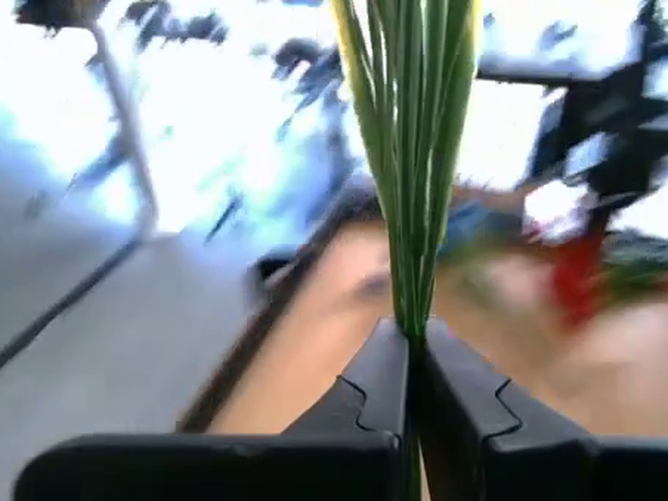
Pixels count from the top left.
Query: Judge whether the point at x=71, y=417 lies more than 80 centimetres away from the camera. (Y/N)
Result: Y
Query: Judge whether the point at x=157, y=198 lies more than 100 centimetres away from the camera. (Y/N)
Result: Y
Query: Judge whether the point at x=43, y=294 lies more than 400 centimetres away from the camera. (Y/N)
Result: N
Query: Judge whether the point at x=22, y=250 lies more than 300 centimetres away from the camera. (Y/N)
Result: N
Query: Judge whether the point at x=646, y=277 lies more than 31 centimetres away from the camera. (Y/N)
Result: Y
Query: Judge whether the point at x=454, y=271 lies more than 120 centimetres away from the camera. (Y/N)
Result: N
